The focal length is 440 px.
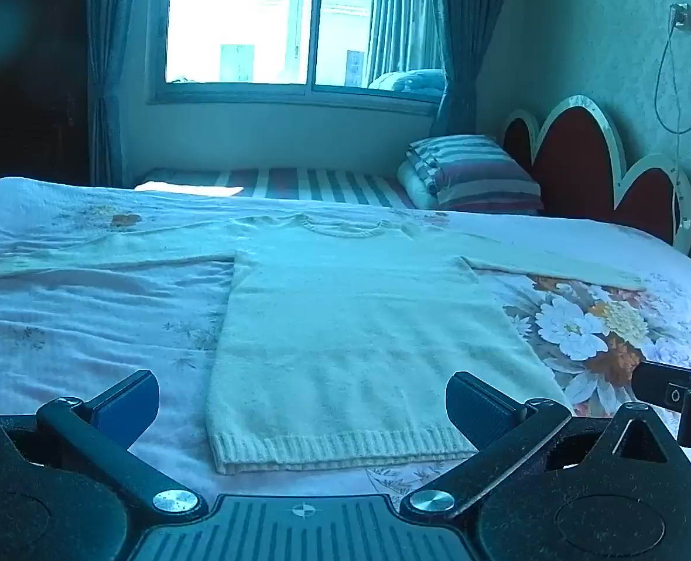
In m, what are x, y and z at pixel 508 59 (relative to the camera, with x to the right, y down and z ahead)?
(0.996, -1.295, 2.239)

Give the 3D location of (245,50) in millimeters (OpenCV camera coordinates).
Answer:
(-546, -1315, 2206)

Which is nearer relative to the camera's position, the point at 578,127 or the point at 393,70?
the point at 578,127

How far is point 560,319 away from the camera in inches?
23.70

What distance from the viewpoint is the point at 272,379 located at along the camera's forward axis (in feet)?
1.39

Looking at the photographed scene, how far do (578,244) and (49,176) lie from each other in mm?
2709

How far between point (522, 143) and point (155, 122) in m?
2.07

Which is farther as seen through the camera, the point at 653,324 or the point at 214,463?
the point at 653,324

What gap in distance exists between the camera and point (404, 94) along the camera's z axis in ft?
7.87

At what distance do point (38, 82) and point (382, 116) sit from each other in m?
2.07

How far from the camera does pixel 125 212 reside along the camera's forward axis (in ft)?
2.61

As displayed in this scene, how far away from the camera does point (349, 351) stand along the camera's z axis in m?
0.48

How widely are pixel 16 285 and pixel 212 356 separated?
34.5 centimetres

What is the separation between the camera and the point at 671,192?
46.98 inches

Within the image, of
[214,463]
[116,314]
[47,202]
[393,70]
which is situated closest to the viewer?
[214,463]

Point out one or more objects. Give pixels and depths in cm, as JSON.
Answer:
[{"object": "floral sheet", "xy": [591, 328], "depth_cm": 58.7}, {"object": "red scalloped headboard", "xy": [591, 158], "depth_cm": 165.7}, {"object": "dark wardrobe", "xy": [28, 41], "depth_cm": 177.0}, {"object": "striped folded blanket", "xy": [474, 173], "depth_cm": 181.0}, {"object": "small cream knit sweater", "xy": [351, 334], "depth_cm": 51.3}]

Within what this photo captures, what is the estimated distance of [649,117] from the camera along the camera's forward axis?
1.35 meters

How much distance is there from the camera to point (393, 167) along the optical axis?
99.09 inches
